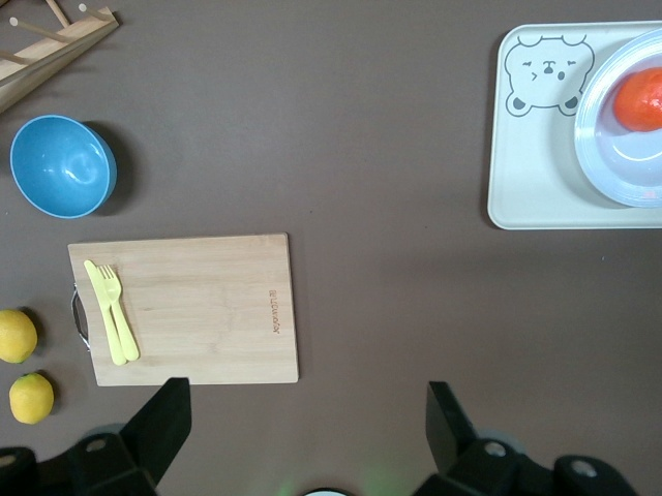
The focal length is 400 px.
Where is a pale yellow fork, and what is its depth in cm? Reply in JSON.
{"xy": [114, 286], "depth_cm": 60.1}
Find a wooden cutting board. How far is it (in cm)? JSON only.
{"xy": [208, 300], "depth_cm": 60.7}
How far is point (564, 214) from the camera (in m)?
0.567
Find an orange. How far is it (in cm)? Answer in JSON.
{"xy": [637, 103], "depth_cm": 50.3}
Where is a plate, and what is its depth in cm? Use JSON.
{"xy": [619, 159], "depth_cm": 54.9}
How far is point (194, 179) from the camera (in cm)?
57.9
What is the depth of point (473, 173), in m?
0.563
